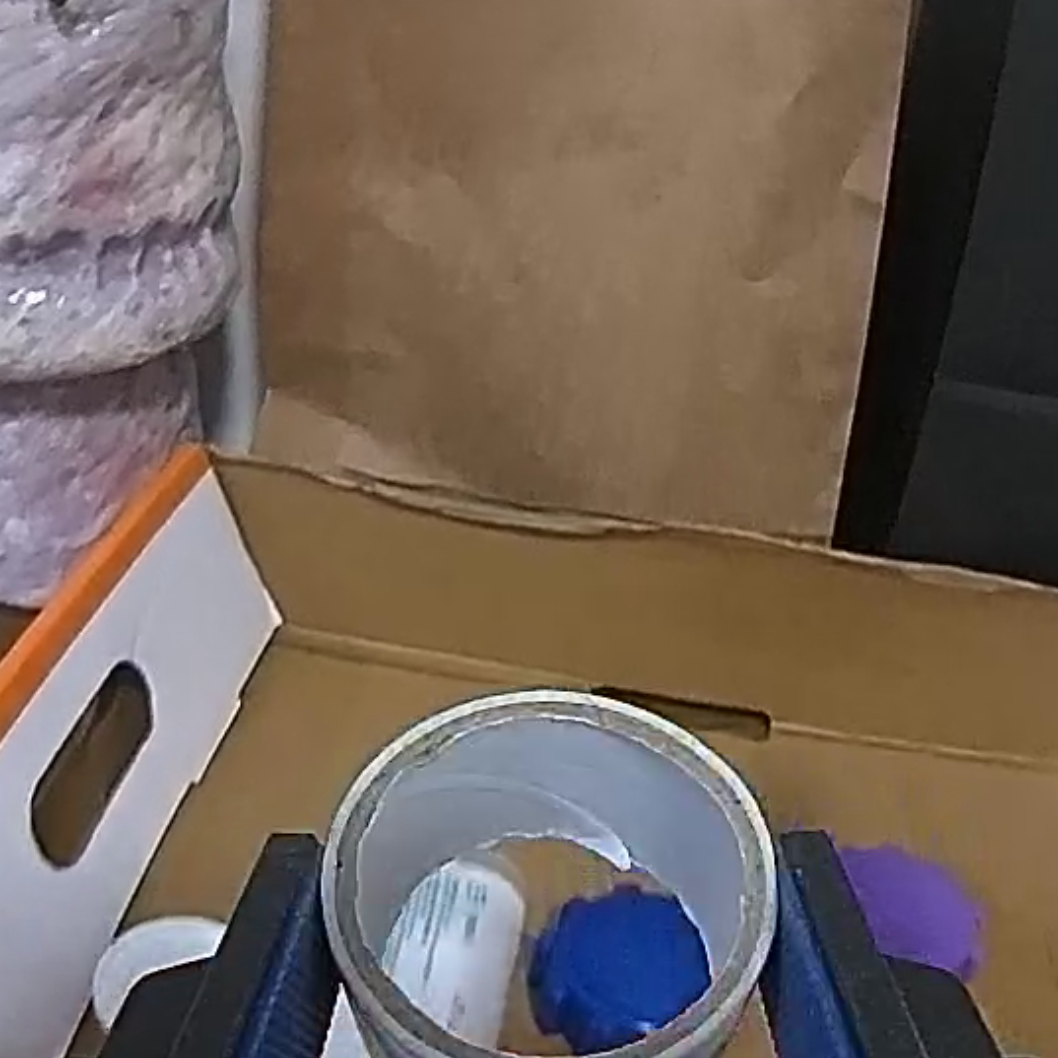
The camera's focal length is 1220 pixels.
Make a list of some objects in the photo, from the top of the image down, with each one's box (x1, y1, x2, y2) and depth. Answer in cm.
1. purple ball: [837, 843, 985, 981], 29.8 cm
2. blue ball: [528, 887, 709, 1056], 27.3 cm

